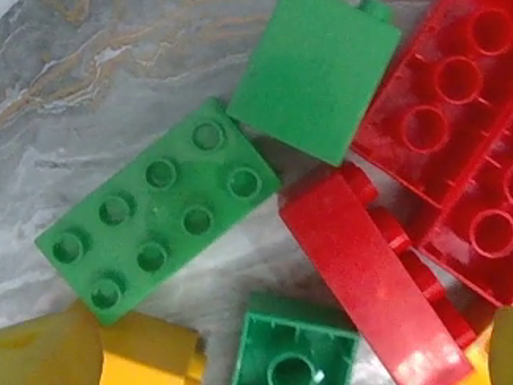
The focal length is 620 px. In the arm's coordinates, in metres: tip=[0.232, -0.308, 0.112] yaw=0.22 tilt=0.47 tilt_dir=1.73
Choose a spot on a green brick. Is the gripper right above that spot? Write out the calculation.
Green brick: at (201, 177)
Spot straight below the gripper: (282, 234)
Offset right in the image ≈ -0.022 m
Offset up in the image ≈ 0.019 m
Image right, in the arm's axes = (cos(yaw), sin(yaw)) = (cos(0.22), sin(0.22)) = (0.976, 0.218)
Image up, in the arm's axes = (-sin(yaw), cos(yaw)) = (-0.218, 0.976)
Move = offset right · image right + offset up · image up = -0.022 · (0.976, 0.218) + 0.019 · (-0.218, 0.976) = (-0.026, 0.014) m
Goal = tip + move = (0.232, -0.308) + (-0.026, 0.014) = (0.206, -0.294) m
Length of the move = √((-0.026)² + 0.014²) = 0.030 m
Lined up (within 0.02 m)? 0.030 ≥ 0.02, so no
